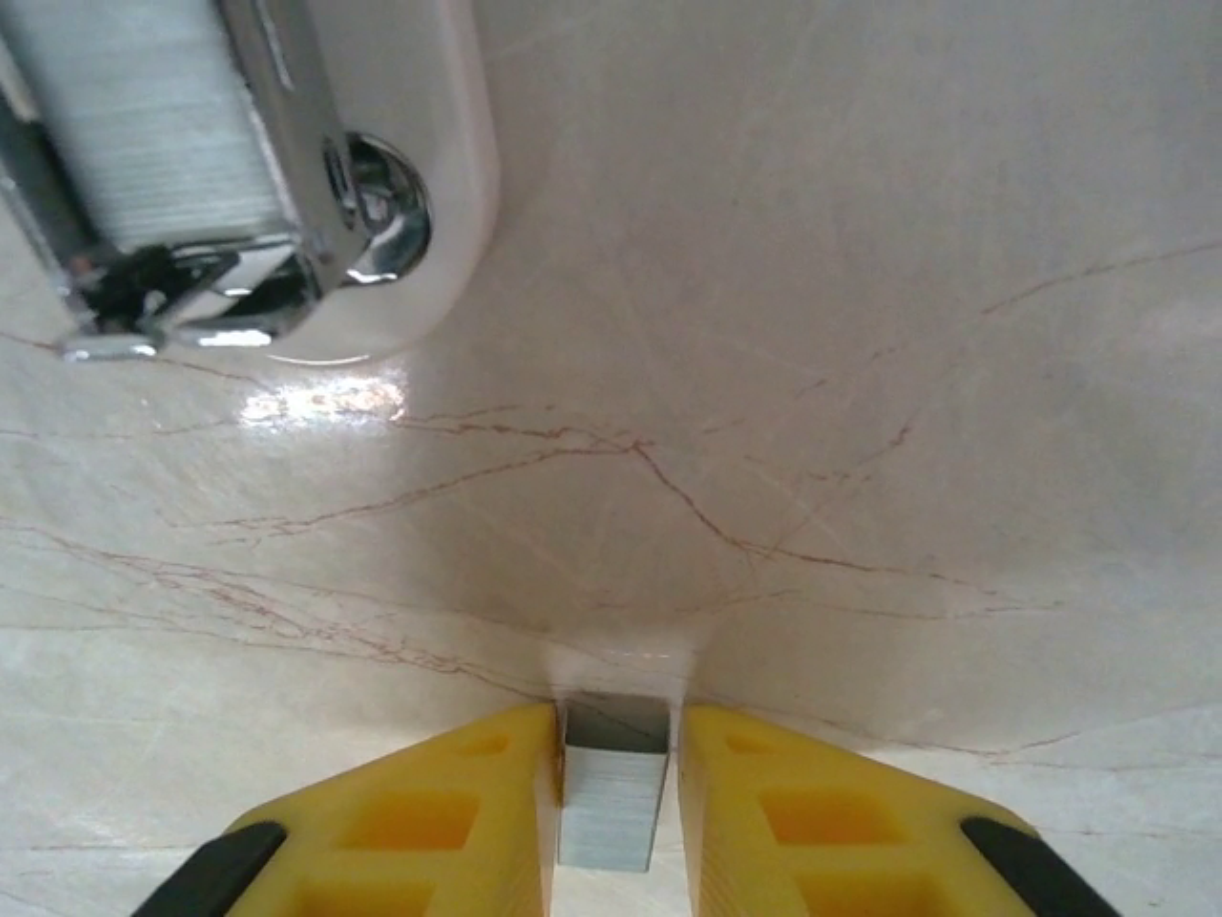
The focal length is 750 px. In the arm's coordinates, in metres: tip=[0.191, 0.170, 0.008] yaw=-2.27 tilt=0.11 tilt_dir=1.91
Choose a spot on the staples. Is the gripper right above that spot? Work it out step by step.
Staples: at (615, 814)
Going straight down, the gripper lands at: (614, 744)
Error right in the picture ≈ 0.001 m
Error up in the picture ≈ -0.010 m
Picture right, in the arm's axes = (cos(yaw), sin(yaw)) = (cos(-2.27), sin(-2.27)) = (-0.644, -0.765)
Picture up, in the arm's axes = (-sin(yaw), cos(yaw)) = (0.765, -0.644)
Move = error right × picture right + error up × picture up = 0.001 × (-0.644, -0.765) + (-0.010) × (0.765, -0.644) = (-0.008, 0.006) m
Goal = tip + move = (0.191, 0.170) + (-0.008, 0.006) = (0.183, 0.176) m
Distance to move = √((-0.008)² + 0.006²) = 0.010 m
Lined up (within 0.02 m)? 0.010 < 0.02, so yes
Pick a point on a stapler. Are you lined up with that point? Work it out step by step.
Stapler: at (249, 172)
Going straight down, the gripper lands at: (614, 744)
Error right in the picture ≈ -0.017 m
Error up in the picture ≈ 0.072 m
Picture right, in the arm's axes = (cos(yaw), sin(yaw)) = (cos(-2.27), sin(-2.27)) = (-0.644, -0.765)
Picture up, in the arm's axes = (-sin(yaw), cos(yaw)) = (0.765, -0.644)
Move = error right × picture right + error up × picture up = -0.017 × (-0.644, -0.765) + 0.072 × (0.765, -0.644) = (0.066, -0.033) m
Goal = tip + move = (0.191, 0.170) + (0.066, -0.033) = (0.257, 0.137) m
Distance to move = √(0.066² + (-0.033)²) = 0.074 m
Lined up (within 0.02 m)? 0.074 ≥ 0.02, so no
